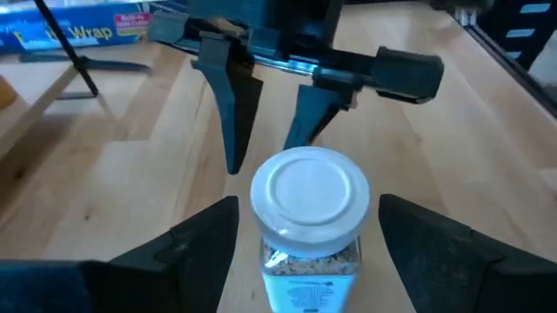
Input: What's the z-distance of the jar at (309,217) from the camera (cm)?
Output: 9.2 cm from the camera.
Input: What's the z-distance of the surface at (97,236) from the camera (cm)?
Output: 21.7 cm from the camera.
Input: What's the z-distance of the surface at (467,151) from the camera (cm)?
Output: 25.4 cm from the camera.
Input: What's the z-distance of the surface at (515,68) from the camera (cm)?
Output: 33.6 cm from the camera.
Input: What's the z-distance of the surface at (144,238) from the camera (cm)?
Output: 21.4 cm from the camera.
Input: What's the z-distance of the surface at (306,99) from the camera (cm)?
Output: 16.2 cm from the camera.
